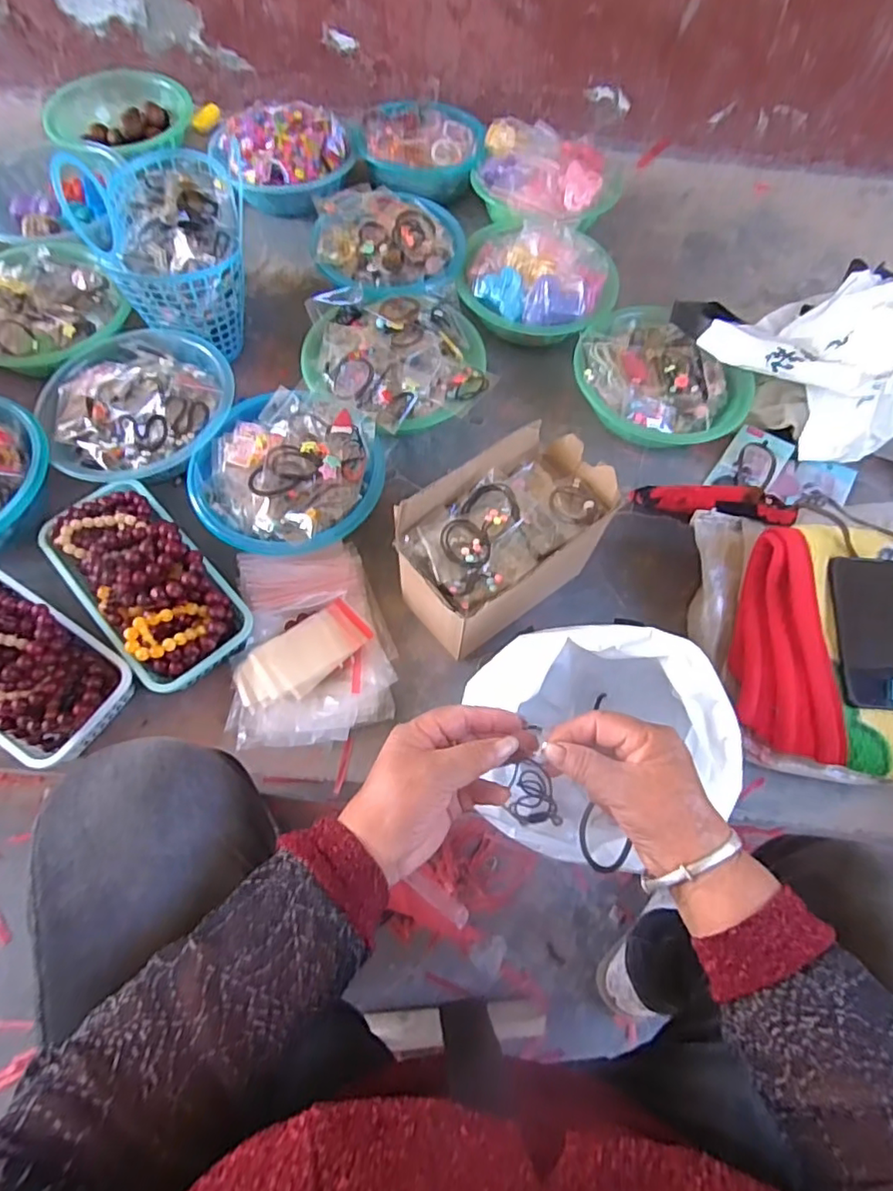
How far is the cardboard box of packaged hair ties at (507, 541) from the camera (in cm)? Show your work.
Edges: (414, 614), (611, 467)
Actual size ≈ 27.1 cm
Size in the image = √((611 - 414)² + (614 - 467)²) = 246 px
Focal length ≈ 600 px
Distance = focal length · actual size / size in the image = 600 · 27.1 / 246 = 66.1 cm
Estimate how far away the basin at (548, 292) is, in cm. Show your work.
Edges: (459, 286), (618, 286)
Actual size ≈ 23.5 cm
Size in the image = 618 - 459 = 159 px
Distance = focal length · actual size / size in the image = 600 · 23.5 / 159 = 88.7 cm
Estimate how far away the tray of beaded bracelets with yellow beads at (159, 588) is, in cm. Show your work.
Edges: (79, 499), (213, 669)
Actual size ≈ 23.7 cm
Size in the image = √((213 - 79)² + (669 - 499)²) = 216 px
Distance = focal length · actual size / size in the image = 600 · 23.7 / 216 = 65.8 cm
